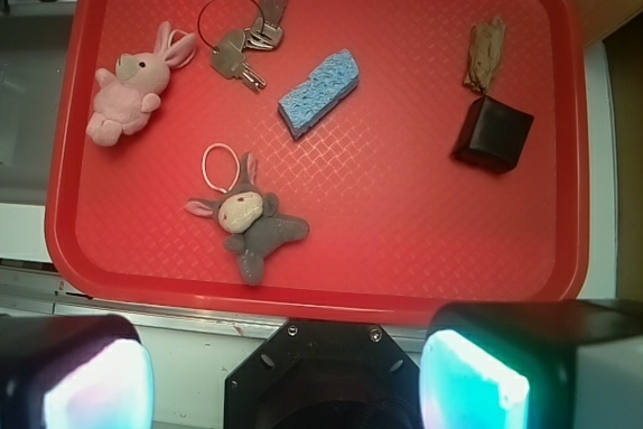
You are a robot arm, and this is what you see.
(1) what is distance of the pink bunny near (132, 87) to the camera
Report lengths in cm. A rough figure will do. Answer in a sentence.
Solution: The camera is separated from the pink bunny near (132, 87) by 27 cm.
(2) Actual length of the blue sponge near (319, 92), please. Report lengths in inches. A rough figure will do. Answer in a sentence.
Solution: At its longest, the blue sponge near (319, 92) measures roughly 3 in.
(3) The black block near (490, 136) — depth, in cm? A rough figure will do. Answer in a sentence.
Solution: The black block near (490, 136) has a depth from the camera of 27 cm.
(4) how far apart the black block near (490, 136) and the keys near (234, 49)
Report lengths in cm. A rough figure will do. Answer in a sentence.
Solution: The direct distance between the black block near (490, 136) and the keys near (234, 49) works out to 21 cm.
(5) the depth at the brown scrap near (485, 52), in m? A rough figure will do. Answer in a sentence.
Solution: Measured from the camera, the brown scrap near (485, 52) is 0.29 m away.
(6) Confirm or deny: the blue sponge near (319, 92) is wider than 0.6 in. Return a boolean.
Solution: true
